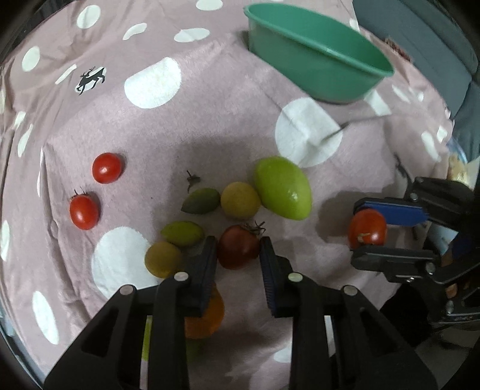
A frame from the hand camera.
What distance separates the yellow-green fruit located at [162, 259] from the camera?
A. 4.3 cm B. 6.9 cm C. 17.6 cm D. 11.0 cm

D. 11.0 cm

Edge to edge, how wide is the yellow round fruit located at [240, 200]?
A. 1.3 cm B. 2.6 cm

B. 2.6 cm

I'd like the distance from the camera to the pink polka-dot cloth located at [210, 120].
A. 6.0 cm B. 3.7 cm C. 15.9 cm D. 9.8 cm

C. 15.9 cm

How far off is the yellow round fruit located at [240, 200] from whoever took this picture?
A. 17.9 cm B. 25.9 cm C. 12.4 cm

C. 12.4 cm

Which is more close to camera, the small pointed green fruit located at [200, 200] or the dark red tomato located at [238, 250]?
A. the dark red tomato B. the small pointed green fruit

A. the dark red tomato

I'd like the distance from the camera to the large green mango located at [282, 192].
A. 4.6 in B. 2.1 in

A. 4.6 in

